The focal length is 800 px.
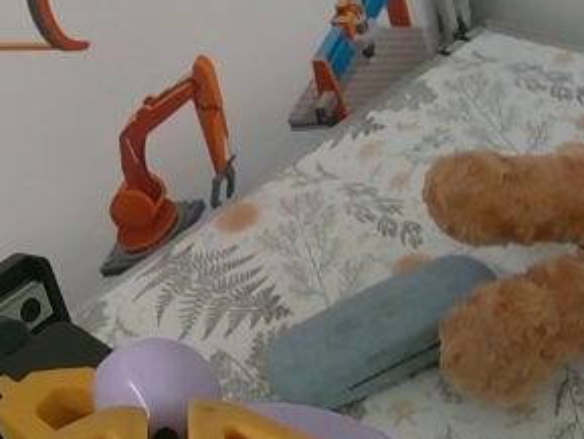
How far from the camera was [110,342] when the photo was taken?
641 mm

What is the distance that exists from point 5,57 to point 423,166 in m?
0.37

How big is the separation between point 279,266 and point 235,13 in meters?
0.26

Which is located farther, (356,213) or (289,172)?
(289,172)

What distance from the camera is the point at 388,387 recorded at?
0.54 metres

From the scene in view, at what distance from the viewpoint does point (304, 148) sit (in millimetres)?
867

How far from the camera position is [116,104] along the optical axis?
0.71m

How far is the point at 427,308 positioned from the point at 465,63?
0.36 m

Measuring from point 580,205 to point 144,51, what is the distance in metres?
0.40

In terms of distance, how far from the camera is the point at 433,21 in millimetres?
907

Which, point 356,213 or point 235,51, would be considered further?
point 235,51

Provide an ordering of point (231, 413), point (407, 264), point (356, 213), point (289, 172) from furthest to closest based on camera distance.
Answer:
1. point (289, 172)
2. point (356, 213)
3. point (407, 264)
4. point (231, 413)

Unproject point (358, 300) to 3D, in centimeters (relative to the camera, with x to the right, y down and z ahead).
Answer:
(4.3, 5.3, 55.3)

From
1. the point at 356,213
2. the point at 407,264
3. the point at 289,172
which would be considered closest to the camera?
the point at 407,264

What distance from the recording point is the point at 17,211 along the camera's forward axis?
0.70 metres

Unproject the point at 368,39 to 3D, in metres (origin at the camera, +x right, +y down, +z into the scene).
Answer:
(0.080, -0.194, 0.864)

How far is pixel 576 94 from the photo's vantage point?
716mm

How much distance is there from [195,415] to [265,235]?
0.60 m

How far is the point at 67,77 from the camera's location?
26.66 inches

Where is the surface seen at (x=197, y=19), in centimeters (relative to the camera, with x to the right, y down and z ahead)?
(-8.9, -18.8, 73.3)

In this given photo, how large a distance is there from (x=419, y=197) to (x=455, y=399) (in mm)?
201

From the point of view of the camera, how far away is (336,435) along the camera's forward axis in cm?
11.6
